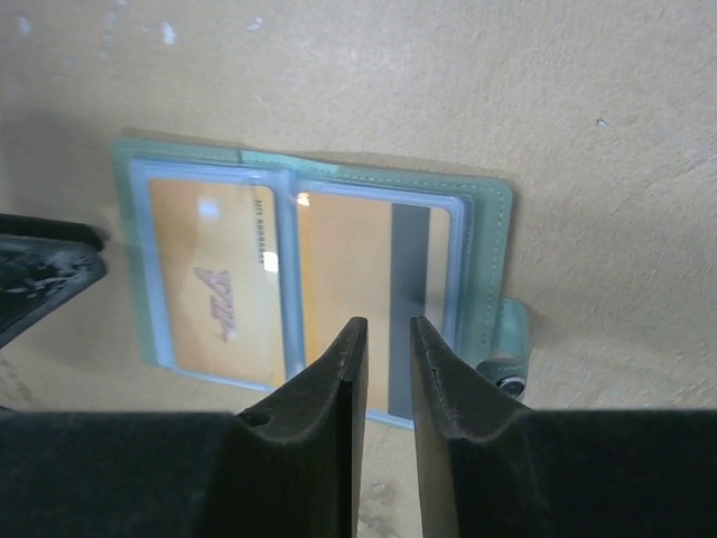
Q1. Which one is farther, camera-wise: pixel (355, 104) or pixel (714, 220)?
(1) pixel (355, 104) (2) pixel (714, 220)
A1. 1

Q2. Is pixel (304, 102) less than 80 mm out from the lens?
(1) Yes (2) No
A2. 2

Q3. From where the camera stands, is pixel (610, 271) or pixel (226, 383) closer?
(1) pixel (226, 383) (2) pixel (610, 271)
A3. 2

